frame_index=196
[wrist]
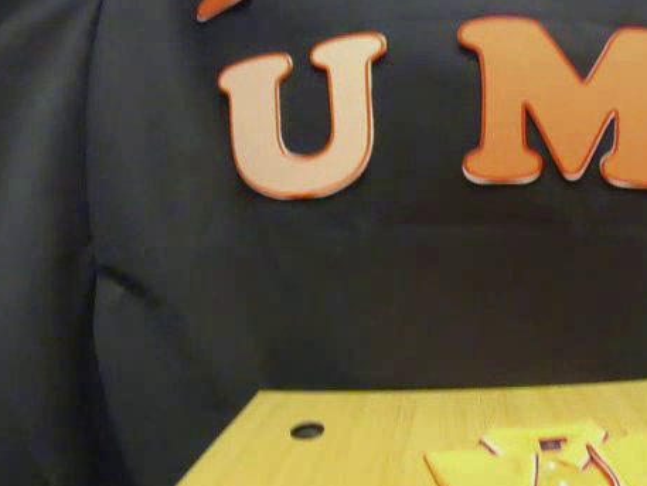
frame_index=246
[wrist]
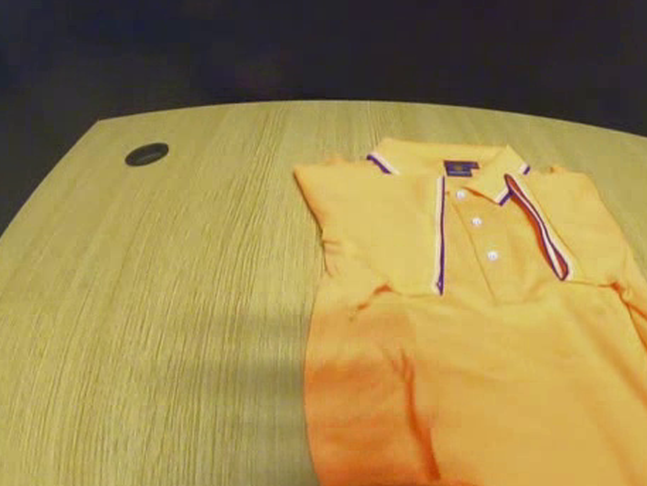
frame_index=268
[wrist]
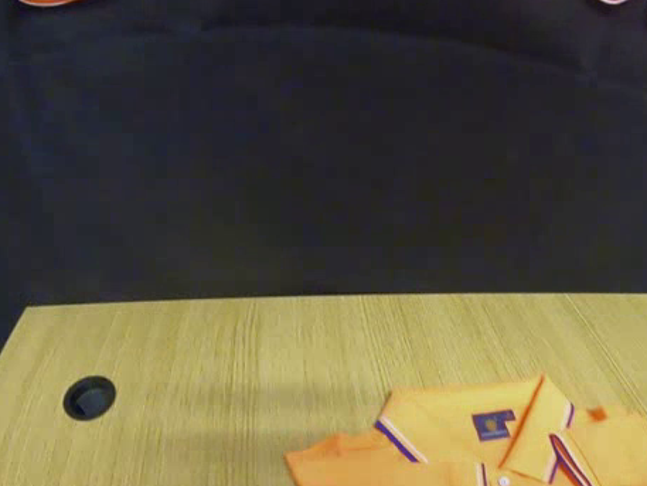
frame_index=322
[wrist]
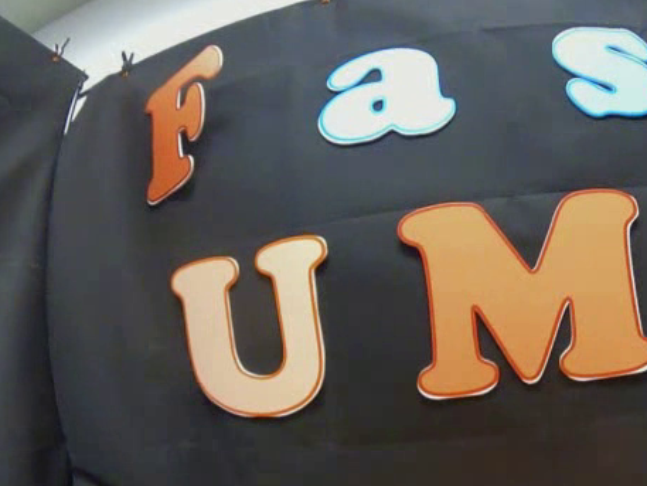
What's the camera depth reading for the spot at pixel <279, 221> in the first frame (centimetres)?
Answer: Around 81.0 centimeters.
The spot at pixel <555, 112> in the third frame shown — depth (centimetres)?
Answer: Somewhere near 36.7 centimeters.
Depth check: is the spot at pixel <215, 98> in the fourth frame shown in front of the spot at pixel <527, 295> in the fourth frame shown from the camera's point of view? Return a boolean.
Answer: False
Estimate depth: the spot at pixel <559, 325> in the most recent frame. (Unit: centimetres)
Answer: Roughly 58.2 centimeters.
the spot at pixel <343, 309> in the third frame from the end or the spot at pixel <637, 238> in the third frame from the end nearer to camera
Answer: The spot at pixel <343, 309> in the third frame from the end, I think.
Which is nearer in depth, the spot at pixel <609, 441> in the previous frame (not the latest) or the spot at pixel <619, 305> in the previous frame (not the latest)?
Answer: The spot at pixel <609, 441> in the previous frame (not the latest) is the nearer one.
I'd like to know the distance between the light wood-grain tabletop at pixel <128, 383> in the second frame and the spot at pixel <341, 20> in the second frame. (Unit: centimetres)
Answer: Best guess: 53.9 centimeters.
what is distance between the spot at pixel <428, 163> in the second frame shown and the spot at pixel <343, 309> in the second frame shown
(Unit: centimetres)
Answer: My estimate is 24.4 centimeters.
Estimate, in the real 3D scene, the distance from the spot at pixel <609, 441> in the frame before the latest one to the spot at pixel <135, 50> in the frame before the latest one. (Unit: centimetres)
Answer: Close to 57.5 centimeters.
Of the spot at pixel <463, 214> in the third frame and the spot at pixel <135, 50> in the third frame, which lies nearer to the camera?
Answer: That's the spot at pixel <135, 50> in the third frame.
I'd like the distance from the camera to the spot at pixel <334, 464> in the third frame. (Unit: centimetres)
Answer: Depth: 31.9 centimeters.
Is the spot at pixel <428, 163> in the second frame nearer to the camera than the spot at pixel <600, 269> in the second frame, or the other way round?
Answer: Going with the spot at pixel <600, 269> in the second frame.
